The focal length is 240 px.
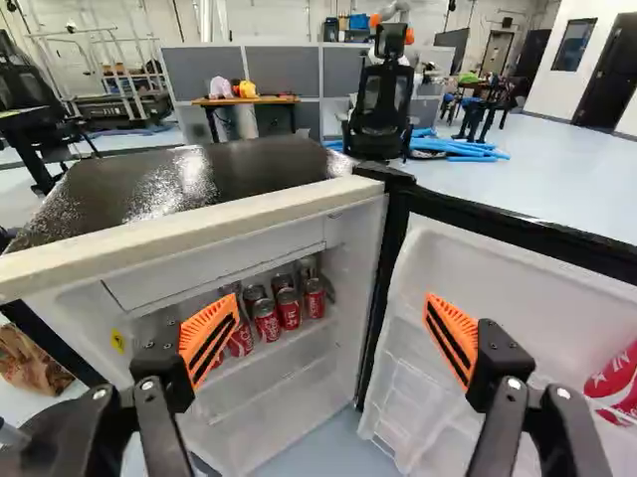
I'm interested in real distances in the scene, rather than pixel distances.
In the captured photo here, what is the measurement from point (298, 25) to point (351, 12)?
1357 mm

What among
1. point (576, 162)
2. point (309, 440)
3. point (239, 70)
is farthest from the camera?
point (576, 162)

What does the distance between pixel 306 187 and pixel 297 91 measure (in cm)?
302.5

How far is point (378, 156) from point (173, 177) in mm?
1874

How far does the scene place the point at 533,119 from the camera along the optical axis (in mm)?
5473

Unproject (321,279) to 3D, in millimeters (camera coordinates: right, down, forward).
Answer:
(-19, 90, 680)

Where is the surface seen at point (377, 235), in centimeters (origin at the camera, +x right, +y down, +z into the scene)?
(8.5, -2.3, 41.0)

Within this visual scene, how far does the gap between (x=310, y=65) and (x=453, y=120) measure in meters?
3.428

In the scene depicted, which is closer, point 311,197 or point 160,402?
point 160,402

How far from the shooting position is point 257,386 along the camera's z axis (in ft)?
2.109

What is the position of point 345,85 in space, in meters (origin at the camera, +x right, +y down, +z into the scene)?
(0.212, -1.999, 2.906)

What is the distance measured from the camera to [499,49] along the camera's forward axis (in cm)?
597.5

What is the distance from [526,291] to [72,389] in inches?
53.52

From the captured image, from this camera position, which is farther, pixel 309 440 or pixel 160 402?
pixel 309 440

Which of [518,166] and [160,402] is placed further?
[518,166]

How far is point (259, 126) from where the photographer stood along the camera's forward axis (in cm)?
288.7

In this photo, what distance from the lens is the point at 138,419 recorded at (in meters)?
0.090

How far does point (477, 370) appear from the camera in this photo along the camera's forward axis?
11.5 cm

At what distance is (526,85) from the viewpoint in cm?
583.4

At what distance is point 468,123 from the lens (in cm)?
373.6

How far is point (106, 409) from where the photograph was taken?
3.75 inches

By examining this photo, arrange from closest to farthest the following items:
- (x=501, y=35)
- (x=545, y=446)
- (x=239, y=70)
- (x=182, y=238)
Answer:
(x=545, y=446), (x=182, y=238), (x=239, y=70), (x=501, y=35)

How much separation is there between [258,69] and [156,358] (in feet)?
10.581
